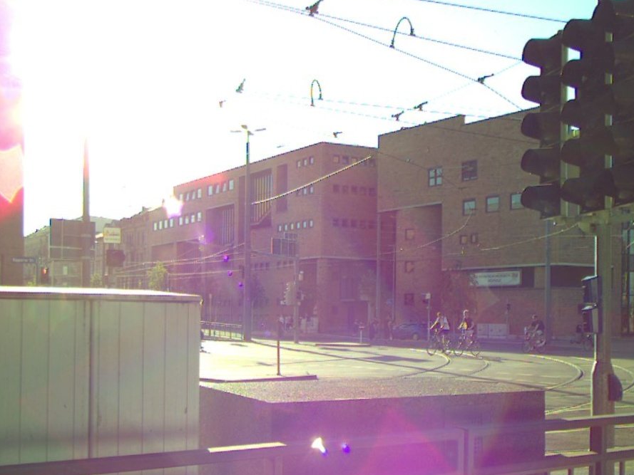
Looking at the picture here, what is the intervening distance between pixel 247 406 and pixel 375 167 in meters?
69.1

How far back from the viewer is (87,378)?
16553 millimetres

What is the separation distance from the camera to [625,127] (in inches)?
185

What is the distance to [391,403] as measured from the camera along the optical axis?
12256 mm

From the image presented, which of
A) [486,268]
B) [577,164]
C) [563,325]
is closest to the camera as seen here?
[577,164]

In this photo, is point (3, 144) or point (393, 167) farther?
point (393, 167)

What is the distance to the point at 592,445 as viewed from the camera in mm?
8664

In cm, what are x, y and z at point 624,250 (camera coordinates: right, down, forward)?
(2837, 137, 6817)

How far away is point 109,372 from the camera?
18.6 meters

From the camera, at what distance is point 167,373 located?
18118mm

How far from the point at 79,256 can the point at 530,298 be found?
45235 millimetres

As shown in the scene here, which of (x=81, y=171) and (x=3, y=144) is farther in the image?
(x=81, y=171)

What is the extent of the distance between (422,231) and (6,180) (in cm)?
5353

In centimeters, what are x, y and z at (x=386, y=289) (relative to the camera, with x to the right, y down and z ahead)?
(669, 503, 7001)

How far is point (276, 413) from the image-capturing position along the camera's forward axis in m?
10.7

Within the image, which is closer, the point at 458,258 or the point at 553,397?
the point at 553,397

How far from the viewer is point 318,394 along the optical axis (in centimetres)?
1349

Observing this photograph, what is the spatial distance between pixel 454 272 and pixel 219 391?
52.6m

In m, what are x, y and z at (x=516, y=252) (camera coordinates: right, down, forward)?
(18.14, 1.49, 66.37)

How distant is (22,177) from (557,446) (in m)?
24.1

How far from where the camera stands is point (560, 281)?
6399cm

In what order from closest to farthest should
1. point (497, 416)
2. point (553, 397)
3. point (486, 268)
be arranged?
point (497, 416) < point (553, 397) < point (486, 268)

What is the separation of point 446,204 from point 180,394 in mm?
61572
